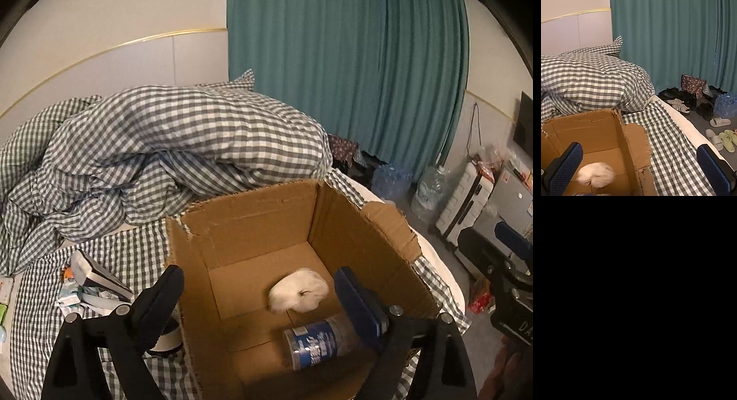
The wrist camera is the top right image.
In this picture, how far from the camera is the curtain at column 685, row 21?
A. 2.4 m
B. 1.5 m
B
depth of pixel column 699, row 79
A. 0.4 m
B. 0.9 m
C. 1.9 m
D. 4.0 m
C
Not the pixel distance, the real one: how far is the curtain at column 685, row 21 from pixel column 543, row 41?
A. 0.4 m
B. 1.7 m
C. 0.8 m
B
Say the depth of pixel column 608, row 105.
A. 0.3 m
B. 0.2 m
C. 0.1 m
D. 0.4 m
D
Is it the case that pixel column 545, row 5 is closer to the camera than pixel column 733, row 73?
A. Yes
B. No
A
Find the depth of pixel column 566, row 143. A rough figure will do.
0.4 m
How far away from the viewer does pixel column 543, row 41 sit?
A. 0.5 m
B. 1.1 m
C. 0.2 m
B
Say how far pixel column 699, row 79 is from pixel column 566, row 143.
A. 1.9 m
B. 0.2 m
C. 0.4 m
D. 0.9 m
A
